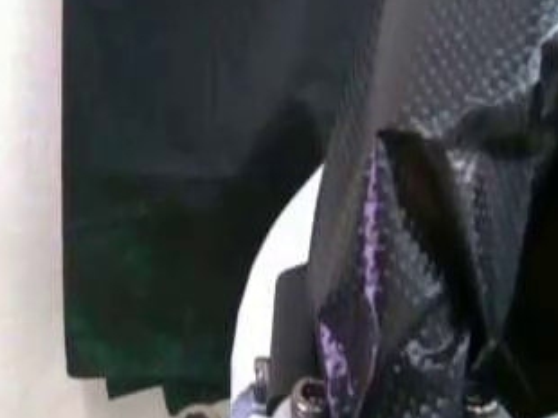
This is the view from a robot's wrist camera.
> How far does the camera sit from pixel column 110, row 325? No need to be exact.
38 cm.
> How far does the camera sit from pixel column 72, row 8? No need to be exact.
33 cm.
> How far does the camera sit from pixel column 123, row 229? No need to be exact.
36 cm.
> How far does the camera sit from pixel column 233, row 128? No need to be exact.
36 cm.
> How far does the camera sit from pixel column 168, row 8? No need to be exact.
34 cm.
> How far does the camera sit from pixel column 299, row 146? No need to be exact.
37 cm.
